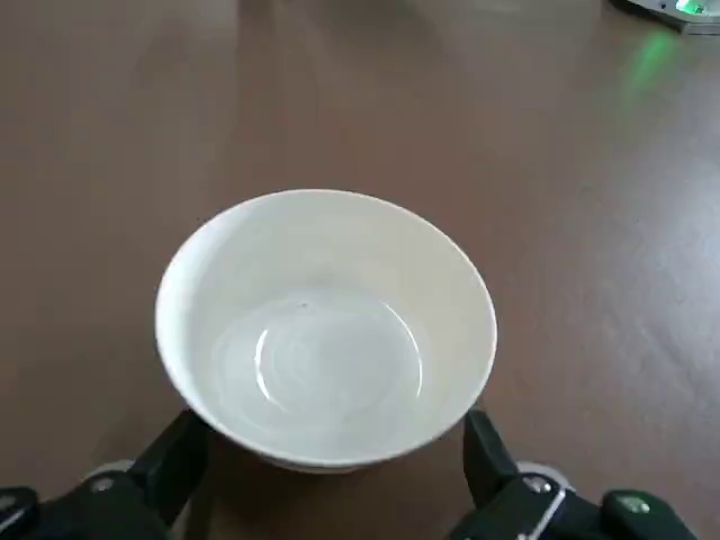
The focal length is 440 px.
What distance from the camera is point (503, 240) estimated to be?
259 millimetres

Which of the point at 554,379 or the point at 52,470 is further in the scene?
the point at 554,379

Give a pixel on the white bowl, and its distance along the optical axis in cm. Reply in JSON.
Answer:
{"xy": [326, 326], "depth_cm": 19.8}

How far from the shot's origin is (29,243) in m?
0.210

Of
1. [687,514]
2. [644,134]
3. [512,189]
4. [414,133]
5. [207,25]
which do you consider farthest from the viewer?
[207,25]

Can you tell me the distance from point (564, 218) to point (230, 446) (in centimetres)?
23.9

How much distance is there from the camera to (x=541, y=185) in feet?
0.998

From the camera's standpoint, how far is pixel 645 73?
1.566 ft

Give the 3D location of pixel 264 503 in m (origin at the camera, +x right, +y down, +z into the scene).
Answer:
(-0.034, 0.079, 0.151)

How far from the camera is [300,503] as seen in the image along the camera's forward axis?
0.152m

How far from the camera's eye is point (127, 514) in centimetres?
8.2

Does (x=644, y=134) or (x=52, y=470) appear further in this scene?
(x=644, y=134)

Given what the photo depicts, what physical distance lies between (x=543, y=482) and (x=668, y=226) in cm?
27.0

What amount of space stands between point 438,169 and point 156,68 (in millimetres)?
235

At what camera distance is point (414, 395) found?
17.9 centimetres

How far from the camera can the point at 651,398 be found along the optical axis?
0.200 meters

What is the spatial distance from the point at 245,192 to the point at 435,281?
5.20 inches

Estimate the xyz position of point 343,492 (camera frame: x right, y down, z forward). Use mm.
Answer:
(-7, 78, 157)
